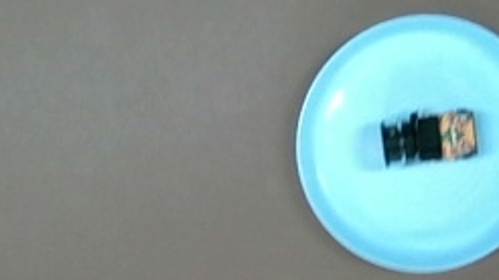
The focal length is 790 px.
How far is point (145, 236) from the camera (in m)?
0.627
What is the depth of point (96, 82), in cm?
61.1
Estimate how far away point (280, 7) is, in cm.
58.7
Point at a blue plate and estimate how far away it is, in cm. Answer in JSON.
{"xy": [435, 216], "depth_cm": 59.4}
